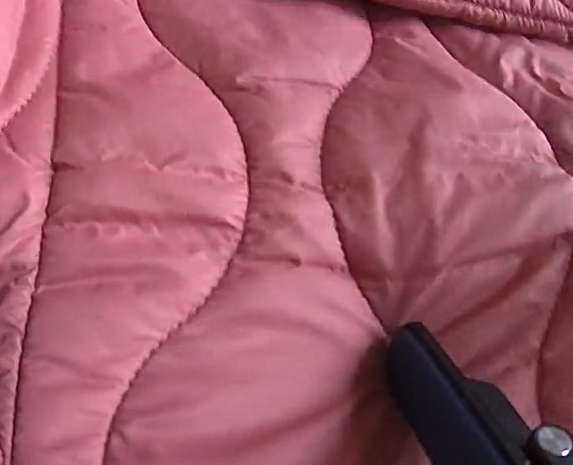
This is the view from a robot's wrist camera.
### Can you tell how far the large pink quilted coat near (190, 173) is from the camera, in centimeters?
Around 11.0 centimeters.

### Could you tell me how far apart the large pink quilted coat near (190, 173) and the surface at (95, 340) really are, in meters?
Around 0.041 meters.

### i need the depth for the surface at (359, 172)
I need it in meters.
Around 0.120 meters.

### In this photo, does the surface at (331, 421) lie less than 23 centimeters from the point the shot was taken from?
Yes.

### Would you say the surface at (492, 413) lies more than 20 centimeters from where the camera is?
No.

